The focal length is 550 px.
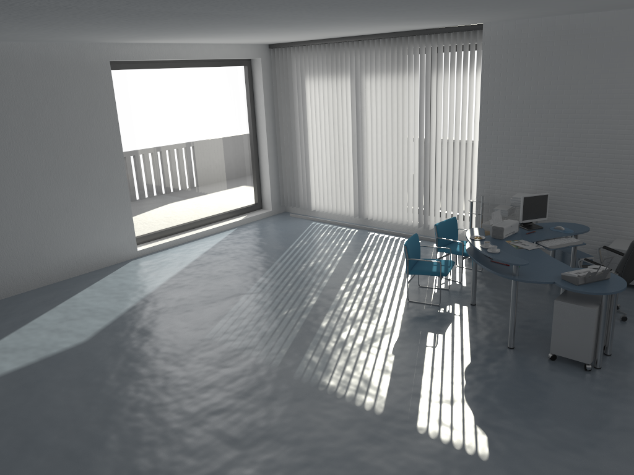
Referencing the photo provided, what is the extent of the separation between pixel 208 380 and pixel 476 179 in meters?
5.12

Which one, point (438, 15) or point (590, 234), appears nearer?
point (438, 15)

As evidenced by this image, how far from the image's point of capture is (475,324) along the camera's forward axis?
19.3 feet

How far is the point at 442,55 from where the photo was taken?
809cm

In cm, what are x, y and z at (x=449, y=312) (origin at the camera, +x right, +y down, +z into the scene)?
(150, 84, 622)

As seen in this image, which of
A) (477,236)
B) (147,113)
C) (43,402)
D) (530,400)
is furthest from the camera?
(147,113)

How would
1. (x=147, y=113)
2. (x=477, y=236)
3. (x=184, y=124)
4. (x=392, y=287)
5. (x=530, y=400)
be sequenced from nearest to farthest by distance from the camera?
1. (x=530, y=400)
2. (x=477, y=236)
3. (x=392, y=287)
4. (x=147, y=113)
5. (x=184, y=124)

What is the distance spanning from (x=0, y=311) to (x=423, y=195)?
256 inches

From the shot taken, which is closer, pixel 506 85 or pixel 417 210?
pixel 506 85

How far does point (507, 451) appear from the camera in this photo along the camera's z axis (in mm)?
3945

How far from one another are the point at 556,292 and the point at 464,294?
1.10 meters

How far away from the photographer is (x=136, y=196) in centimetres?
886

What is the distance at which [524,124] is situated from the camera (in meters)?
7.39

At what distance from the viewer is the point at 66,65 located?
738 centimetres

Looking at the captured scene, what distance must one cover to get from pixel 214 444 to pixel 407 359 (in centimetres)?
202

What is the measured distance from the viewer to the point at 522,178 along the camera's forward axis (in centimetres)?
759

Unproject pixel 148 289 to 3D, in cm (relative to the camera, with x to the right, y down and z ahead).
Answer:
(-225, 69, 733)

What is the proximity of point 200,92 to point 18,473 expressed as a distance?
6.96 meters

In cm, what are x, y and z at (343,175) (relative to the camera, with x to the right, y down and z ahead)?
(47, -110, 981)

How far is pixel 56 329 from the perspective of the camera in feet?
20.5

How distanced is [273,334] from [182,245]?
3848 mm

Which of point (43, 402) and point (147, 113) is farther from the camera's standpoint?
point (147, 113)

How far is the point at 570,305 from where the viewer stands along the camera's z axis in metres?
4.87
